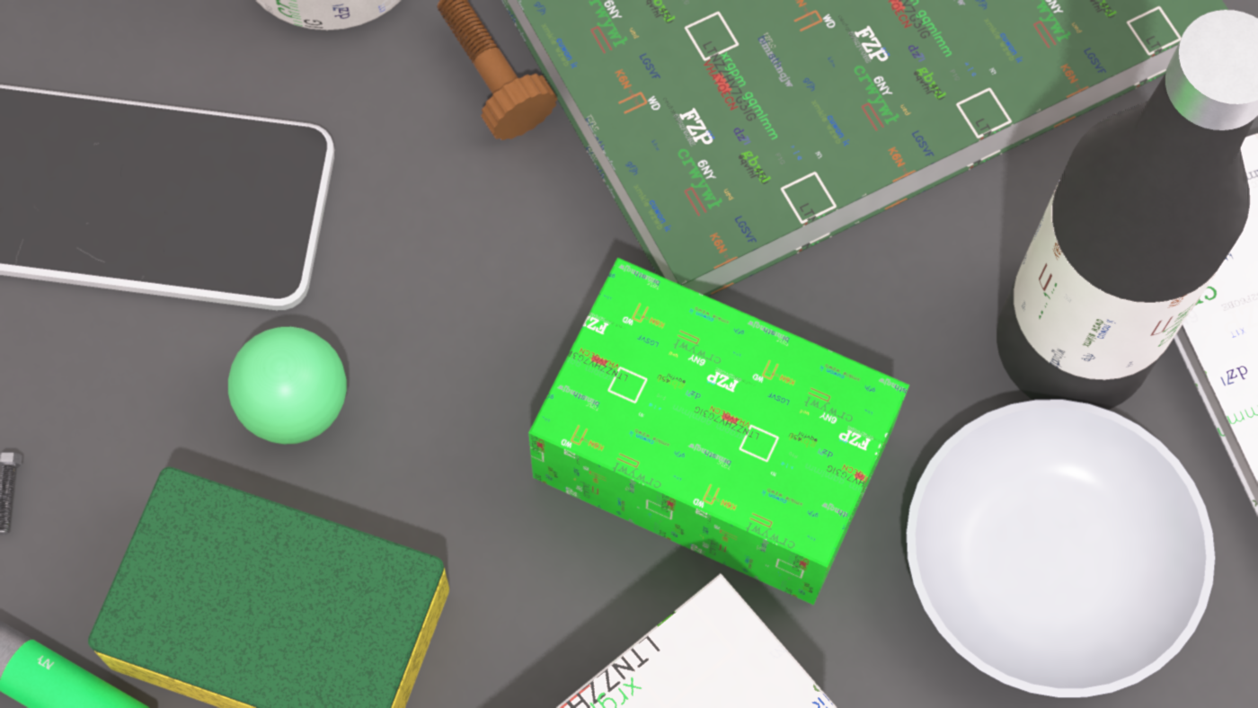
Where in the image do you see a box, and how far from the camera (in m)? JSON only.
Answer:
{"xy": [714, 429], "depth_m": 0.799}

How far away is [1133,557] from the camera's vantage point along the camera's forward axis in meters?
0.837

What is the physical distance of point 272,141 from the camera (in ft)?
2.910

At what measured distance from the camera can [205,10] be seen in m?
0.916

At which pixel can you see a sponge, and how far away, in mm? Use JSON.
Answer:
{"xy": [266, 604], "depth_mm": 795}

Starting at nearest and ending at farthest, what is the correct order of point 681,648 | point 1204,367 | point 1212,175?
point 1212,175 < point 681,648 < point 1204,367

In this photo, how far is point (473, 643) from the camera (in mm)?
828

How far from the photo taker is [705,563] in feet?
2.754

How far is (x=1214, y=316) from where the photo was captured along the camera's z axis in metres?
0.858

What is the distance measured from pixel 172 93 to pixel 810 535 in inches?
12.39

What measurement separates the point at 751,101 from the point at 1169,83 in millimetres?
237

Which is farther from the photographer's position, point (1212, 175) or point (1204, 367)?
point (1204, 367)

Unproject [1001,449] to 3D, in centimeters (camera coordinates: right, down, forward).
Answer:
(13.7, 3.5, 84.3)

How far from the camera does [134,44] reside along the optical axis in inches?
35.82

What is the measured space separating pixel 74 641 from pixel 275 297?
0.481 feet

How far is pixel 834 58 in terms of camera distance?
2.890 ft

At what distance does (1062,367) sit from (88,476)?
1.177 ft

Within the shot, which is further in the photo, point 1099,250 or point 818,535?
point 818,535

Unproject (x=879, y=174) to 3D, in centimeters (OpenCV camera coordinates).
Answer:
(9.4, -6.8, 86.4)
